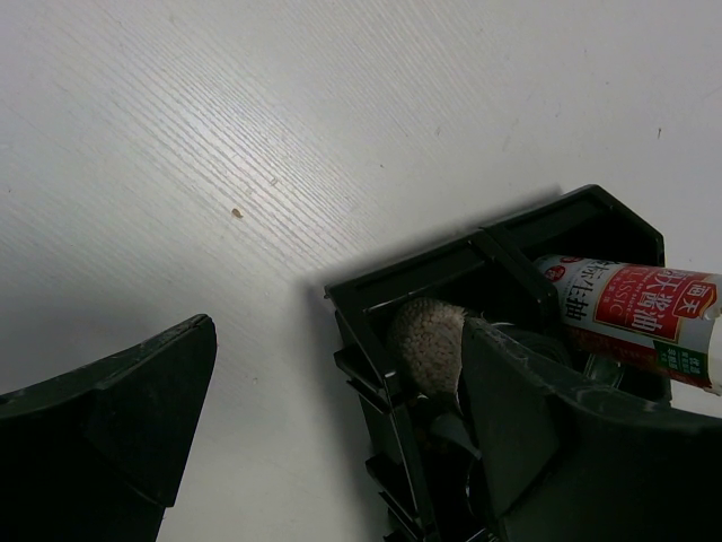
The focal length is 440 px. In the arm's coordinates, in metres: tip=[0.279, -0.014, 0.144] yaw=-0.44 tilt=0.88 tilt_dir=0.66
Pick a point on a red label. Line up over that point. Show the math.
Red label: at (643, 299)
Spot straight below the gripper: (239, 279)
Gap right in the image: about 0.198 m
Gap up in the image: about -0.010 m
Image right, in the arm's axes = (cos(yaw), sin(yaw)) = (cos(-0.44), sin(-0.44)) = (0.905, -0.426)
Image up, in the arm's axes = (-sin(yaw), cos(yaw)) = (0.426, 0.905)
Move = gap right * image right + gap up * image up = 0.198 * (0.905, -0.426) + (-0.010) * (0.426, 0.905) = (0.175, -0.093) m
Goal = tip + move = (0.279, -0.014) + (0.175, -0.093) = (0.454, -0.107) m
Distance to move = sqrt(0.175^2 + (-0.093)^2) = 0.198 m
Lined up to begin with (within 0.02 m)? 0.198 >= 0.02, so no
